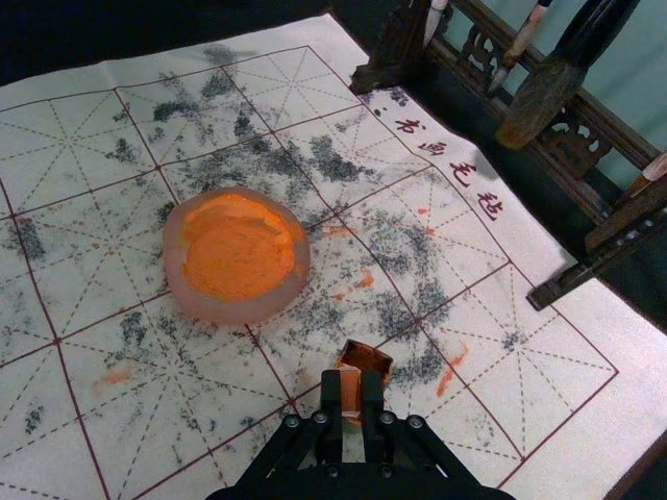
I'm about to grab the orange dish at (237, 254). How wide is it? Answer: 9.2 cm.
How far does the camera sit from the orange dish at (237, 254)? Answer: 26.7 cm.
